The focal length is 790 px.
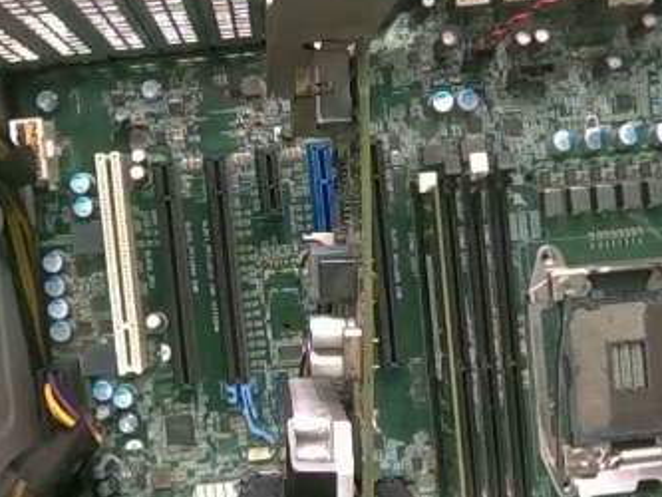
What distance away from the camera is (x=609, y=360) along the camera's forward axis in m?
0.322

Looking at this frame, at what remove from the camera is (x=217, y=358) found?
0.313 metres

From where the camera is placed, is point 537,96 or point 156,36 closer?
point 156,36

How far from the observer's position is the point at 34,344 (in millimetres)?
300

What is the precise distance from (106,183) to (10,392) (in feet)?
0.282

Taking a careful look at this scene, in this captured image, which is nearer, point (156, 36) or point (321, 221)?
point (156, 36)

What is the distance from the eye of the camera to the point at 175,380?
311 mm

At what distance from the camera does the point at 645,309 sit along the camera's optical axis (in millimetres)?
323

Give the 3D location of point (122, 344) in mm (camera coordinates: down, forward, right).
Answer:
(37, 297, -81)

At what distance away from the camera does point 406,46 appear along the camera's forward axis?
0.317 metres

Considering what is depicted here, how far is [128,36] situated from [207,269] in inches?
3.69

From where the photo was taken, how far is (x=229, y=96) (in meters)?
0.312

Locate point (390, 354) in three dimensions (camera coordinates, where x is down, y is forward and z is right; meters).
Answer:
(0.043, 0.317, 0.023)

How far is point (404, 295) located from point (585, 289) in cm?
7.3

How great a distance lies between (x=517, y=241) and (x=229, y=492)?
15.5 centimetres

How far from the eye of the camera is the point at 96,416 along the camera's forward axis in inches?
12.00

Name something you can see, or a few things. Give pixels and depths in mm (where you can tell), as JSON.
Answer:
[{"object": "gpu", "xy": [332, 376]}, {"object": "motherboard", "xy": [243, 237], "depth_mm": 313}, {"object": "bare processor socket", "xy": [631, 356], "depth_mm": 323}]
